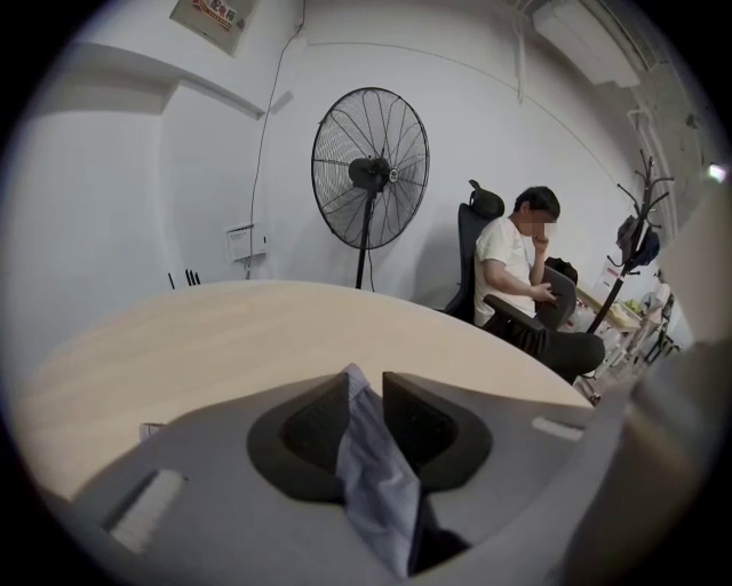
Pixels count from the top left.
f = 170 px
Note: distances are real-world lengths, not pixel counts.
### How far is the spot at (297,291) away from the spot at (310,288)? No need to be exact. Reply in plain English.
Looks like 2 centimetres.

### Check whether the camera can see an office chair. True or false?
True

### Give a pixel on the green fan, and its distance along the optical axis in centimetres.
There isn't a green fan in this view.

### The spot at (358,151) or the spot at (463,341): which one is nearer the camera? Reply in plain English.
Closer: the spot at (463,341)

